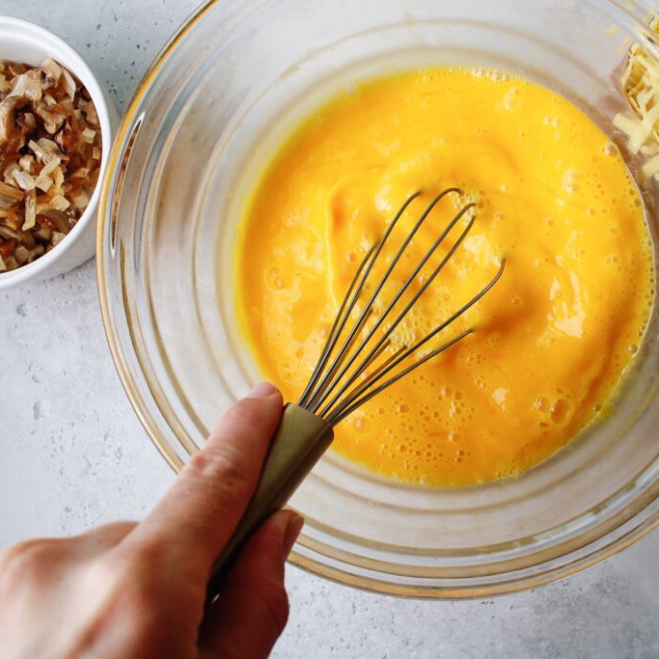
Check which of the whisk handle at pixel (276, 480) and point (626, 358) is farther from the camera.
My answer is point (626, 358).
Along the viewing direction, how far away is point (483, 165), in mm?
Around 462 mm.
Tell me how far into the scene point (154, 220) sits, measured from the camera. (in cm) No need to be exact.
That's 45 cm.
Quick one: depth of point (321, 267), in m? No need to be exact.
Point (321, 267) sits about 0.46 m away.
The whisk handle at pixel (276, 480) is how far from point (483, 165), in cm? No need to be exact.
Best guess: 17 cm.
